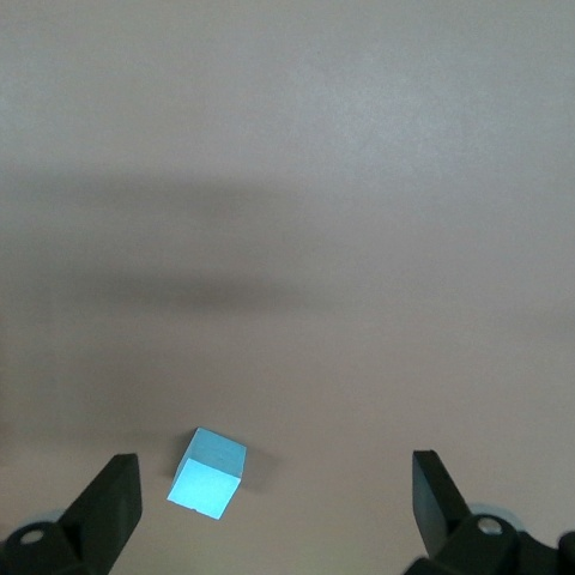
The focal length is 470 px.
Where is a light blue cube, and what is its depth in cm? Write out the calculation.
Pixel: (207, 478)
Edges: (181, 462), (237, 486)
Size in pixels = √((237 - 181)² + (486 - 462)²) = 61 px
Actual size ≈ 6.4 cm
Distance from the camera = focal length · actual size / size in pixels = 470 · 6.4 / 61 = 49.3 cm
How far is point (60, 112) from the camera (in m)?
0.43
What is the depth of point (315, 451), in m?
0.54
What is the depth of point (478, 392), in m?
0.53
